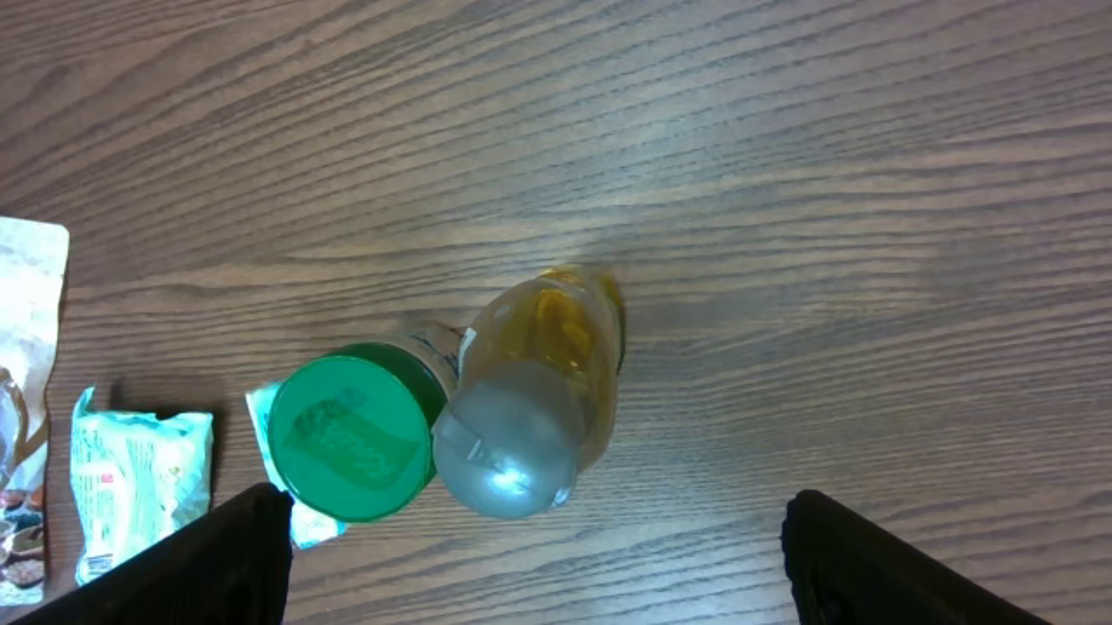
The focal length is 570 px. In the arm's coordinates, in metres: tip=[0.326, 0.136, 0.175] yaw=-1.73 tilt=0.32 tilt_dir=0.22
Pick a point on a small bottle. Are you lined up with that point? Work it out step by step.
Small bottle: pixel (523, 427)
Going straight down, the gripper lands at: (563, 466)
Offset right in the image ≈ -0.007 m
Offset up in the image ≈ 0.008 m
Image right, in the arm's axes = (cos(yaw), sin(yaw)) = (cos(-1.73), sin(-1.73)) = (-0.159, -0.987)
Image up, in the arm's axes = (-sin(yaw), cos(yaw)) = (0.987, -0.159)
Move = offset right · image right + offset up · image up = -0.007 · (-0.159, -0.987) + 0.008 · (0.987, -0.159) = (0.009, 0.006) m
New position = tip + move = (0.326, 0.136) + (0.009, 0.006) = (0.335, 0.142) m
Length of the move = √(0.009² + 0.006²) = 0.011 m
Lined up (within 0.02 m)? 0.011 < 0.02, so yes
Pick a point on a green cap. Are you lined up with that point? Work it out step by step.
Green cap: pixel (360, 400)
Going straight down, the gripper lands at: (563, 466)
Offset right in the image ≈ -0.084 m
Offset up in the image ≈ -0.013 m (measured in the arm's xy plane; from this camera angle, the point appears above the landing spot)
Image right, in the arm's axes = (cos(yaw), sin(yaw)) = (cos(-1.73), sin(-1.73)) = (-0.159, -0.987)
Image up, in the arm's axes = (-sin(yaw), cos(yaw)) = (0.987, -0.159)
Move = offset right · image right + offset up · image up = -0.084 · (-0.159, -0.987) + (-0.013) · (0.987, -0.159) = (0.001, 0.085) m
New position = tip + move = (0.326, 0.136) + (0.001, 0.085) = (0.327, 0.221) m
Length of the move = √(0.001² + 0.085²) = 0.085 m
Lined up (within 0.02 m)? 0.085 ≥ 0.02, so no
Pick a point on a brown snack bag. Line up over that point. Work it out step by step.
Brown snack bag: pixel (32, 242)
Going straight down, the gripper lands at: (563, 466)
Offset right in the image ≈ -0.314 m
Offset up in the image ≈ 0.043 m
Image right, in the arm's axes = (cos(yaw), sin(yaw)) = (cos(-1.73), sin(-1.73)) = (-0.159, -0.987)
Image up, in the arm's axes = (-sin(yaw), cos(yaw)) = (0.987, -0.159)
Move = offset right · image right + offset up · image up = -0.314 · (-0.159, -0.987) + 0.043 · (0.987, -0.159) = (0.092, 0.303) m
New position = tip + move = (0.326, 0.136) + (0.092, 0.303) = (0.418, 0.439) m
Length of the move = √(0.092² + 0.303²) = 0.317 m
Lined up before the move (within 0.02 m)? 0.317 ≥ 0.02, so no
